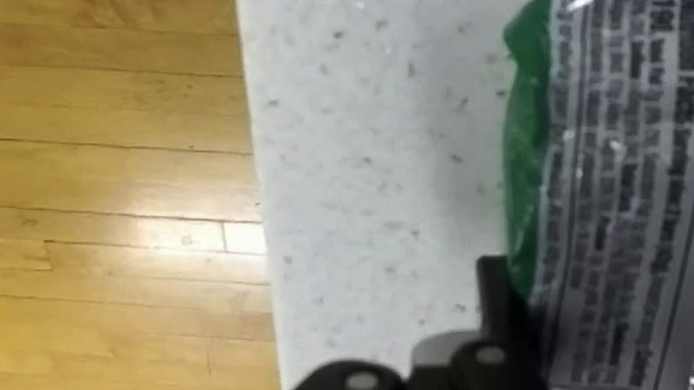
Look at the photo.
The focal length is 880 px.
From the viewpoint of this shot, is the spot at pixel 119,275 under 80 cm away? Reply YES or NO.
NO
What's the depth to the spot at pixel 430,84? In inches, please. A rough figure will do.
The spot at pixel 430,84 sits about 6 in away.
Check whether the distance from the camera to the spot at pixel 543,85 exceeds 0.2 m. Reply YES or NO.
NO
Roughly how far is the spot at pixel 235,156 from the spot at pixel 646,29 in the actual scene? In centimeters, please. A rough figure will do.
About 114 cm, straight-line.
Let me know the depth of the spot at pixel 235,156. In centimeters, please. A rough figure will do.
Depth: 124 cm.
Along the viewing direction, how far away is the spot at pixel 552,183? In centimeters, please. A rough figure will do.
That's 13 cm.
